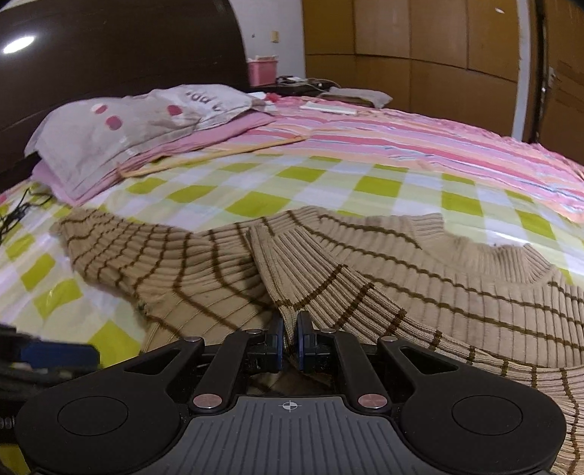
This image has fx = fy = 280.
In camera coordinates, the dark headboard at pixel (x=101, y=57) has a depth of 63 cm.
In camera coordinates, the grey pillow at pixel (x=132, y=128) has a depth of 48 cm.
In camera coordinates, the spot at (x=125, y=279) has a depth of 20 cm.
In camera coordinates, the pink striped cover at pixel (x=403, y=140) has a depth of 61 cm.
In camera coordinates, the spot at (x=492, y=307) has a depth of 16 cm.
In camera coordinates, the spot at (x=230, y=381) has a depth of 6 cm.
